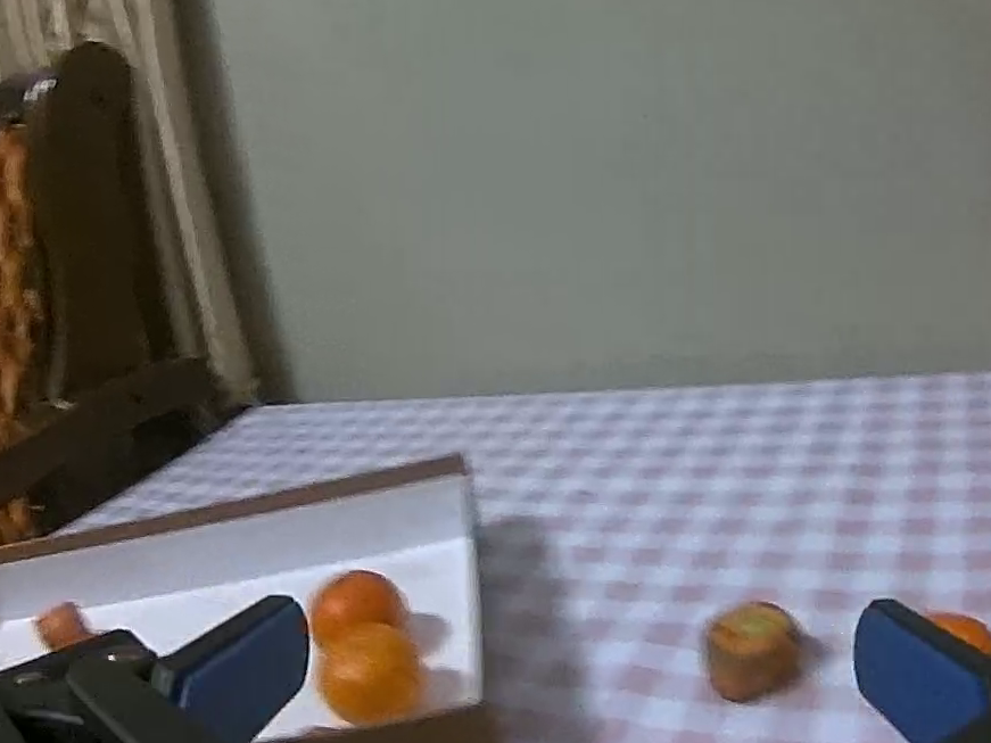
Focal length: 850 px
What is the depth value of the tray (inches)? 16.1
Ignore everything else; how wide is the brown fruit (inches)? 1.4
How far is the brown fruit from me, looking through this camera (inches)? 10.3
